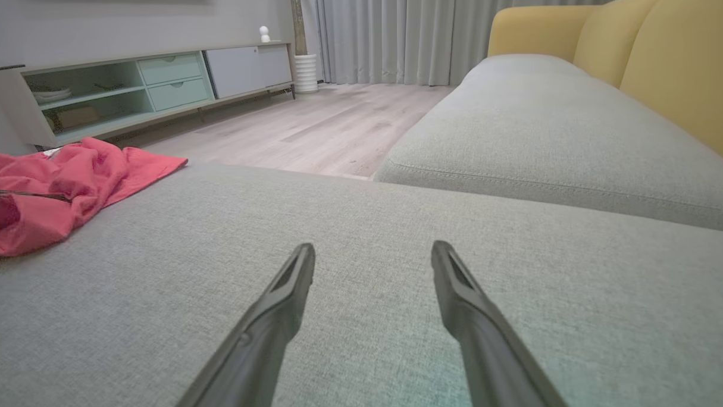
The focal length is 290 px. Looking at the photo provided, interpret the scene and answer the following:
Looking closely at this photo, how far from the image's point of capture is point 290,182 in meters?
0.339

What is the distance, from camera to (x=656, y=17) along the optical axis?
901 millimetres

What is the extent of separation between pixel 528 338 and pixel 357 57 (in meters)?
3.923

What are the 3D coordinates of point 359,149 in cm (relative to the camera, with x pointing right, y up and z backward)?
(-0.8, 27.7, -155.4)

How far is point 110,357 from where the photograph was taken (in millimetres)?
138

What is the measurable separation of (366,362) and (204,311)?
9.6cm

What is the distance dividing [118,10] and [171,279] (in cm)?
243.6

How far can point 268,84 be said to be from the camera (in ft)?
8.588

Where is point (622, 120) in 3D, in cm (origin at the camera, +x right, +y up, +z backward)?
(47.7, 15.3, -52.3)

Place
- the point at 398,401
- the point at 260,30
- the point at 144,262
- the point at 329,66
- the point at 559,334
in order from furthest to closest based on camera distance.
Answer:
the point at 329,66 > the point at 260,30 > the point at 144,262 > the point at 559,334 > the point at 398,401

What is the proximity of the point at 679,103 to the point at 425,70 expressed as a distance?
2.957m

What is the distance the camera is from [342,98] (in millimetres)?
2897

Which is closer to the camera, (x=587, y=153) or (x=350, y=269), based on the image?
(x=350, y=269)

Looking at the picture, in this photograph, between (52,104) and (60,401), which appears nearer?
(60,401)

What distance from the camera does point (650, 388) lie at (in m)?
0.107

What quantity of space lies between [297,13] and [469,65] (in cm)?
181.6

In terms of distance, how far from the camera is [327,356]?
13.0 centimetres

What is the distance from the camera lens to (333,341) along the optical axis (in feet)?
0.447

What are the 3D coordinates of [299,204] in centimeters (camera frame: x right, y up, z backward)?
(-5.7, -0.2, -27.1)

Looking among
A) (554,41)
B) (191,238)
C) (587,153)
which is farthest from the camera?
(554,41)

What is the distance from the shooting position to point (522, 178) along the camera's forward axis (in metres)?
0.406

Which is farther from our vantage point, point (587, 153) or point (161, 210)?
point (587, 153)

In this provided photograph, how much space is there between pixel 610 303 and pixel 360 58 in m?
3.879
